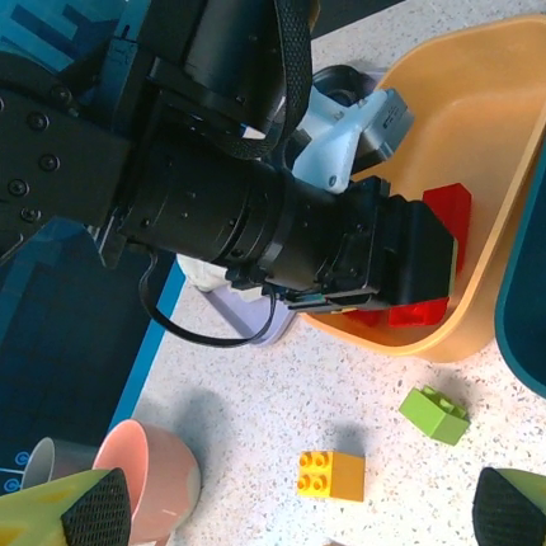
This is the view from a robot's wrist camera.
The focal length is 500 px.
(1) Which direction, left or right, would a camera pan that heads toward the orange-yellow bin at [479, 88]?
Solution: Right
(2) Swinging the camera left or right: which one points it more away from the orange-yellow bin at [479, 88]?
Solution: Left
